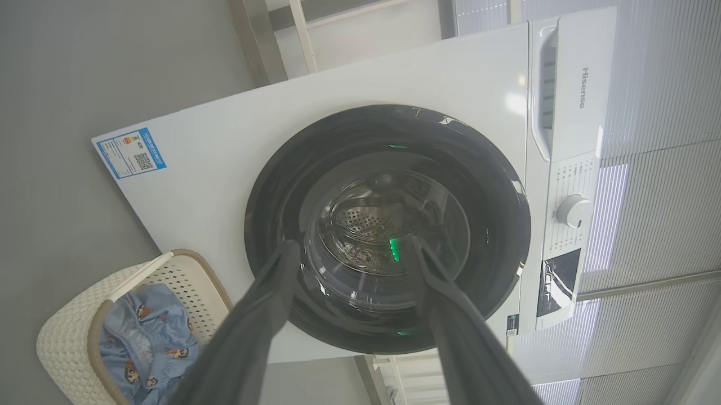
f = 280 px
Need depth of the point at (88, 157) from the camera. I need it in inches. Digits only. 18.2
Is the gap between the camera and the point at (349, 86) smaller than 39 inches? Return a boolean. True
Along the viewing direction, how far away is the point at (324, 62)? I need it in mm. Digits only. 1294
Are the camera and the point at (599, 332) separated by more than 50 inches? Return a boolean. True
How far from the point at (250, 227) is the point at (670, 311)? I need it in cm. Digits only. 275.8
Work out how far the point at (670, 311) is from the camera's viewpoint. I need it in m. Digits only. 1.823
